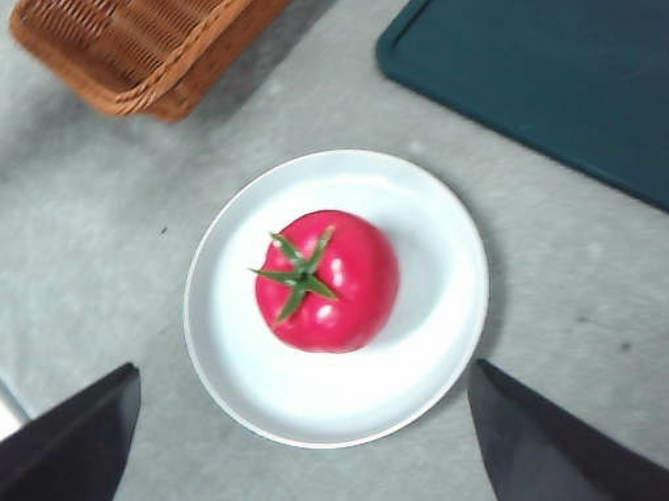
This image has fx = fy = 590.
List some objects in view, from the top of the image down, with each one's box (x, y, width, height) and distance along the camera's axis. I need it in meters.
1. white plate: [184, 151, 304, 298], 0.348 m
2. red tomato: [256, 210, 143, 143], 0.306 m

